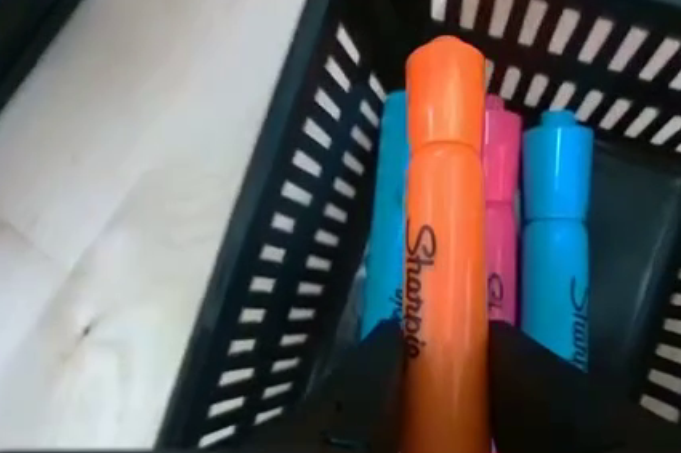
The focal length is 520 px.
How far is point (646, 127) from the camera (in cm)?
13.4
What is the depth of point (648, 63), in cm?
11.1
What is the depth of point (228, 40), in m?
0.158
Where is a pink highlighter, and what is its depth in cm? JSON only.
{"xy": [500, 148], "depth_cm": 12.2}
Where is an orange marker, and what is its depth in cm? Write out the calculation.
Pixel: (444, 447)
Edge pixels: (404, 288), (486, 288)
Span in the image = 486 − 404 = 82 px
Real span ≈ 1.5 cm
Distance from the camera = focal length × real span / span in the image = 520 × 1.5 / 82 = 9.5 cm
